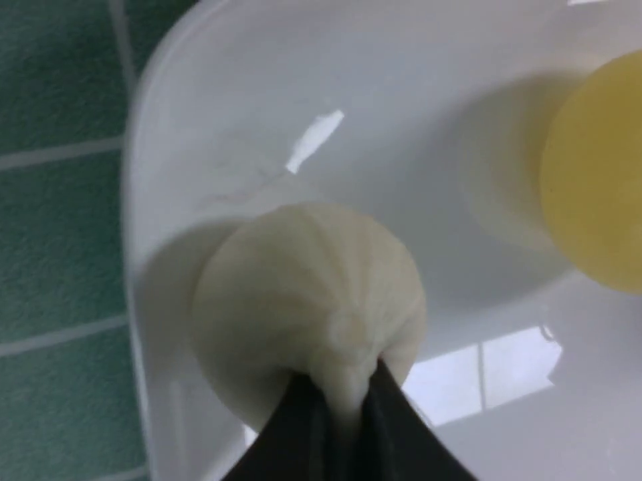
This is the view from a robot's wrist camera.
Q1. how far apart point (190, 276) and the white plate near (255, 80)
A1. Approximately 0.05 m.

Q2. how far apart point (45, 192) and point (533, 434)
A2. Approximately 0.15 m.

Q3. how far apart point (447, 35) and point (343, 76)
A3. Approximately 0.03 m.

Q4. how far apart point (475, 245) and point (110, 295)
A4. Approximately 0.09 m.

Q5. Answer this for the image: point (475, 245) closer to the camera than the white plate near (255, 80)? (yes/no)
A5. No.

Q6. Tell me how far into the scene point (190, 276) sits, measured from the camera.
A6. Approximately 0.14 m.

